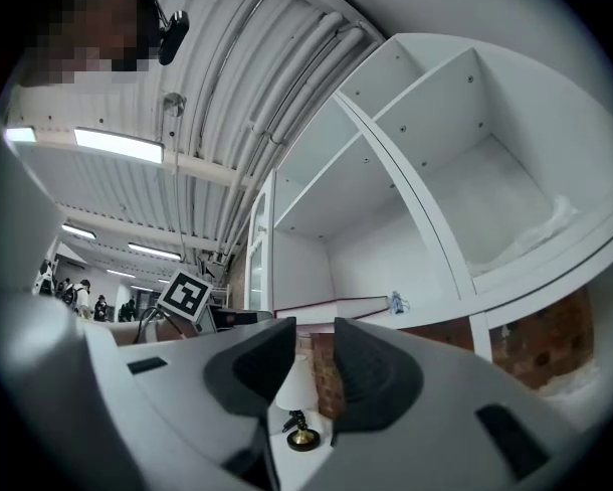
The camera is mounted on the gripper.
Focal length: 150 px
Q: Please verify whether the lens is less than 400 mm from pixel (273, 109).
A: no
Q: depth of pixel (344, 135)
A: It's about 511 mm away.
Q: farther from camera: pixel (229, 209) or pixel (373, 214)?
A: Farther: pixel (229, 209)
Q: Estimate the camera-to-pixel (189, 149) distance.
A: Approximately 1352 mm.
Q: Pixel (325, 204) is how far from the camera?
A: Looks like 430 mm.
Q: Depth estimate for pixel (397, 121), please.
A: I'd estimate 210 mm.
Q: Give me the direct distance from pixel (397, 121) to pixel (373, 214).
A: Approximately 299 mm.
